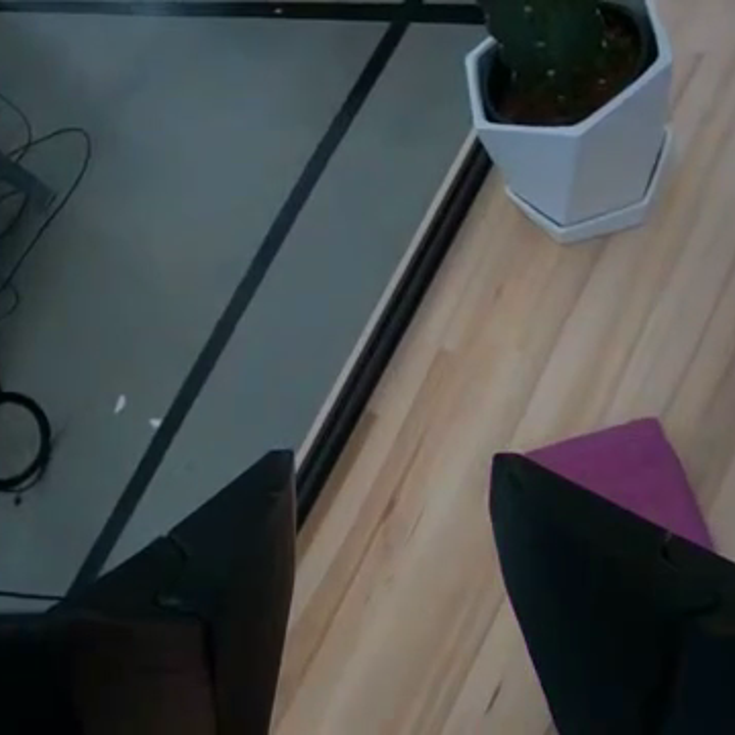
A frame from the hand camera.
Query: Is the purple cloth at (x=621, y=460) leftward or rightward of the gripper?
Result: Right
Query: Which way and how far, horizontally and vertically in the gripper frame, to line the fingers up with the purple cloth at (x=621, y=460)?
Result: Right by 19.0 centimetres, down by 15.9 centimetres
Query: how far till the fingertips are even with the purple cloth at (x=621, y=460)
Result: 31.7 centimetres
